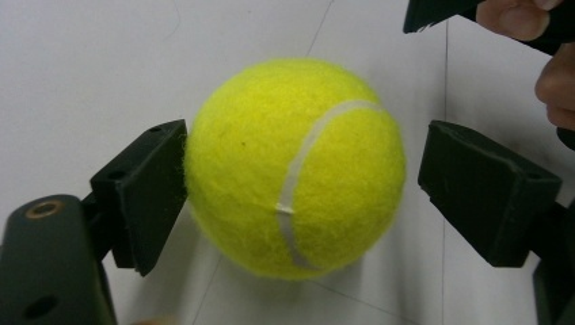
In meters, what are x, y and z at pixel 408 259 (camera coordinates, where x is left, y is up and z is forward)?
(-0.054, -0.043, 0.127)

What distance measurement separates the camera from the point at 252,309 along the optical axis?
0.10m

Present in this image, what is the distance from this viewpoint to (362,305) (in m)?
0.11

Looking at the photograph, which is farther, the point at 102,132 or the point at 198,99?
the point at 198,99

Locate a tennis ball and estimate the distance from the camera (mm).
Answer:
[294,168], 62 mm

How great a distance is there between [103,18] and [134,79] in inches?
1.73

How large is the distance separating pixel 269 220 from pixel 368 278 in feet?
0.24

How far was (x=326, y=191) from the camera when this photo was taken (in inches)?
2.48

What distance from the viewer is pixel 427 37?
0.22m

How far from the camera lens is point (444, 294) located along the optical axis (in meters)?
0.12

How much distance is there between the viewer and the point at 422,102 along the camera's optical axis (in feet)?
0.61

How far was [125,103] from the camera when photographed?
0.417 feet

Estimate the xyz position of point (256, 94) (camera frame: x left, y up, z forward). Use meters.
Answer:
(0.007, 0.016, 0.069)

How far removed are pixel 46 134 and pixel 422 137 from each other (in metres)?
0.18

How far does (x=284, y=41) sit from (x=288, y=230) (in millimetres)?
143

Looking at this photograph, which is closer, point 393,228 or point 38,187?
point 38,187

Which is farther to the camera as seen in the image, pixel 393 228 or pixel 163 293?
pixel 393 228

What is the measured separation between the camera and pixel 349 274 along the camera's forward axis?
4.60 inches
